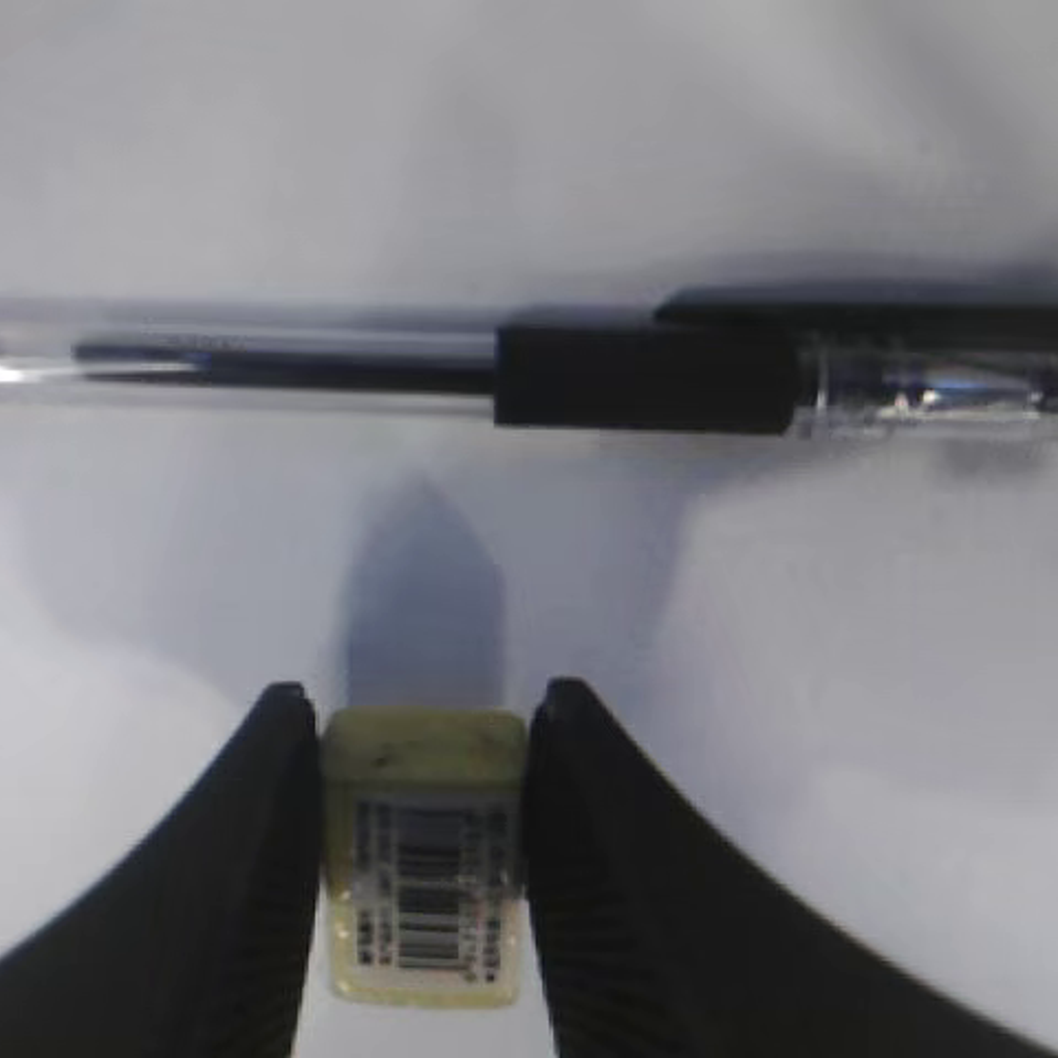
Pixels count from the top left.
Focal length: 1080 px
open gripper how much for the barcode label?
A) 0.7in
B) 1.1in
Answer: A)
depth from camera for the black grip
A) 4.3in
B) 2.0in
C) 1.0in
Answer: A)
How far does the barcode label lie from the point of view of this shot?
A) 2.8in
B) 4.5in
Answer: B)
